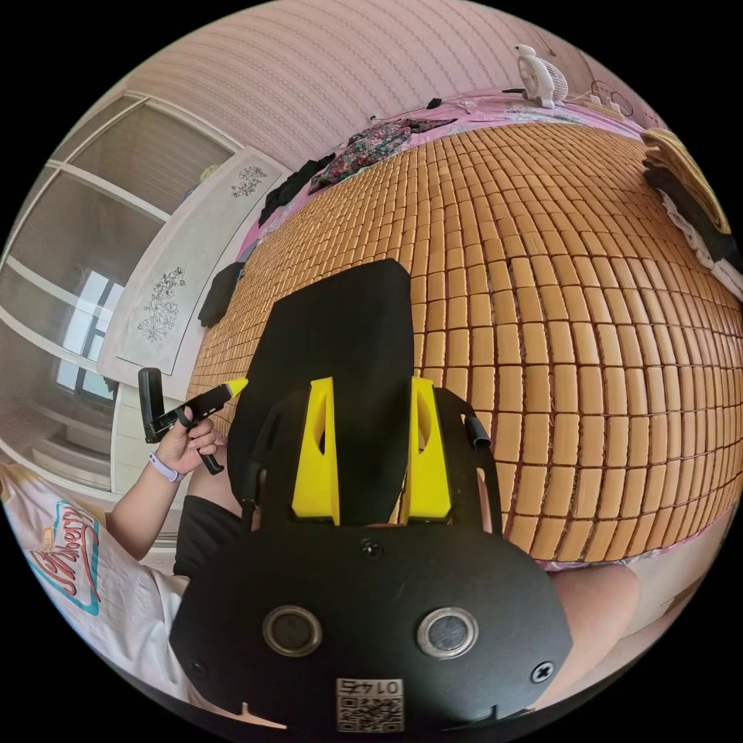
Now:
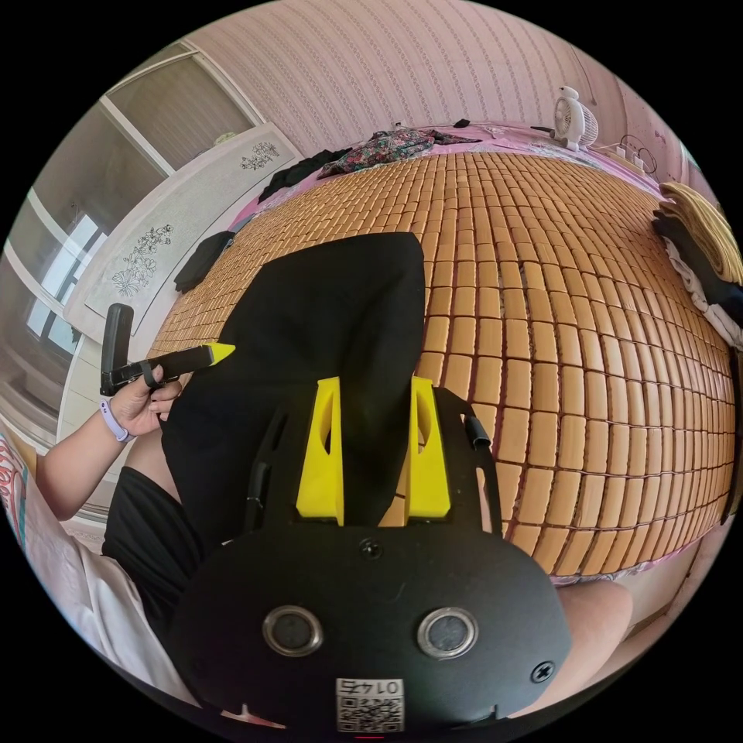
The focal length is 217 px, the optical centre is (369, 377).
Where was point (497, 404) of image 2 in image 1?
[492, 410]
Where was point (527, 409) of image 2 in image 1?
[520, 411]
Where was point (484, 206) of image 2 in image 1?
[468, 198]
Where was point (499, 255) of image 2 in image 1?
[487, 255]
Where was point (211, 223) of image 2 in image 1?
[219, 256]
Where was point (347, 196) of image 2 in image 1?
[339, 210]
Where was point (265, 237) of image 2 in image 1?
[273, 266]
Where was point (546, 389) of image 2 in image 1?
[539, 390]
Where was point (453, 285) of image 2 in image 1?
[445, 297]
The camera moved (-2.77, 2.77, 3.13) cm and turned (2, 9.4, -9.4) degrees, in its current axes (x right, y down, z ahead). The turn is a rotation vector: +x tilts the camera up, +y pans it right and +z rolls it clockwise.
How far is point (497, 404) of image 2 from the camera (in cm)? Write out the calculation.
Match in image 1: (492, 410)
Lens distortion: too large to triangulate
Depth by eye ≈ 14.7 cm
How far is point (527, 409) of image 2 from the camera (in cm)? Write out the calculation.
Match in image 1: (520, 411)
Lens distortion: too large to triangulate
Depth by eye ≈ 13.6 cm
